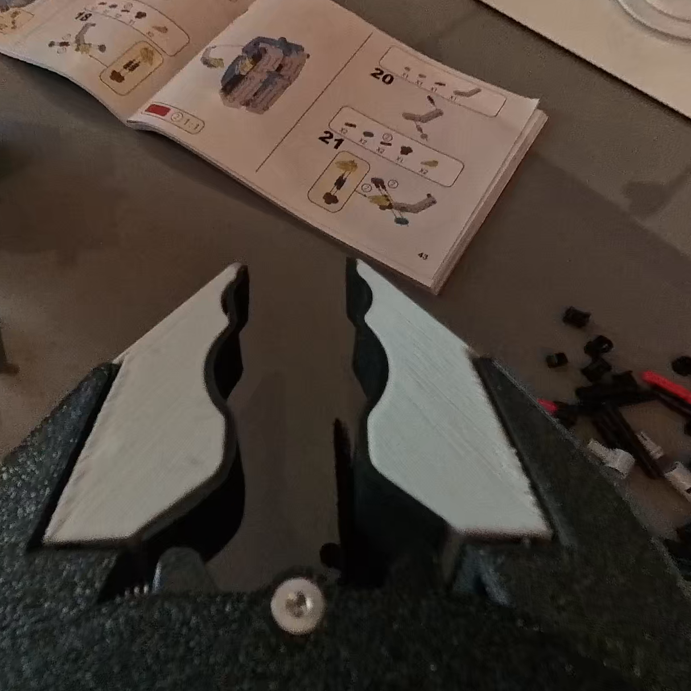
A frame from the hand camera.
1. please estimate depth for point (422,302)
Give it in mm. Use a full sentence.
From where the picture was taken, point (422,302) is about 205 mm away.
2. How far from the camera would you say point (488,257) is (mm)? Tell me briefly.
Along the camera's viewing axis, point (488,257) is 215 mm out.
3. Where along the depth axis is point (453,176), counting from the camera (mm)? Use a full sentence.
The distance between the camera and point (453,176) comes out to 226 mm.
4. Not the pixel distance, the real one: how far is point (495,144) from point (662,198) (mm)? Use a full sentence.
Measured point to point, point (495,144) and point (662,198) are 82 mm apart.
